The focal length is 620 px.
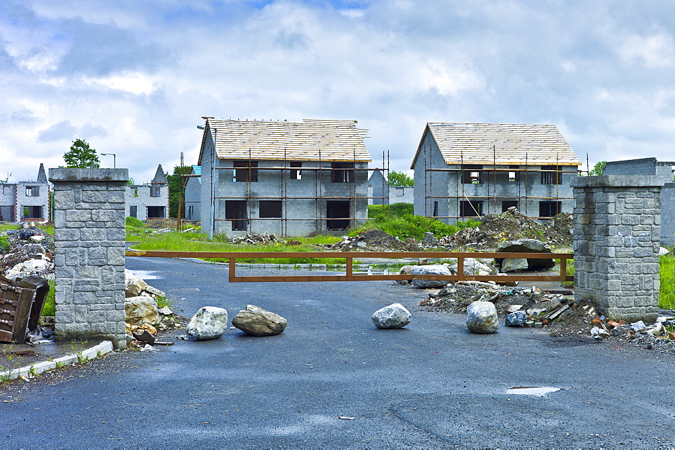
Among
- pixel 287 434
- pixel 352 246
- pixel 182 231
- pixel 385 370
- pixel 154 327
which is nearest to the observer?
pixel 287 434

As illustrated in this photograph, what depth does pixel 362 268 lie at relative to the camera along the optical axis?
79.0 ft

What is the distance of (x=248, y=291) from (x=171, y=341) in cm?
708

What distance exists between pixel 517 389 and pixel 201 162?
4327 centimetres

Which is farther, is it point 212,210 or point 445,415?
point 212,210

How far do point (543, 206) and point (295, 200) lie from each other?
18812 millimetres

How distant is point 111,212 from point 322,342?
408cm

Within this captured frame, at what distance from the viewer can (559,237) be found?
3747 cm

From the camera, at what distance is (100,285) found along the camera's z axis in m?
9.70

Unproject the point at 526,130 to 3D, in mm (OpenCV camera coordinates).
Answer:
(14718, -7372, 48156)

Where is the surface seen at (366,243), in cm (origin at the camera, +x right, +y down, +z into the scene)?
(157, 98, 3306)

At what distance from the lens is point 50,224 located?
203ft

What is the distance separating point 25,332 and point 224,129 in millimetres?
34854

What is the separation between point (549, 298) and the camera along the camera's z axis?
13289mm

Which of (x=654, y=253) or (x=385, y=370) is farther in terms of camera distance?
(x=654, y=253)

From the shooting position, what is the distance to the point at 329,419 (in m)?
6.40

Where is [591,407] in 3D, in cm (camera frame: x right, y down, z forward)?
(285, 205, 693)

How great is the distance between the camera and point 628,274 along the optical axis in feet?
37.7

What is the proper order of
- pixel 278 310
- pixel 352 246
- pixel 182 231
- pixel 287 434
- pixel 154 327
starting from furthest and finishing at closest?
pixel 182 231 > pixel 352 246 > pixel 278 310 > pixel 154 327 > pixel 287 434

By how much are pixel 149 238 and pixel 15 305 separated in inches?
1173

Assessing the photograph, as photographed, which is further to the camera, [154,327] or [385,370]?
[154,327]

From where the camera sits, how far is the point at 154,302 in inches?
469

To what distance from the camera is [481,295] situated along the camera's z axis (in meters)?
14.8
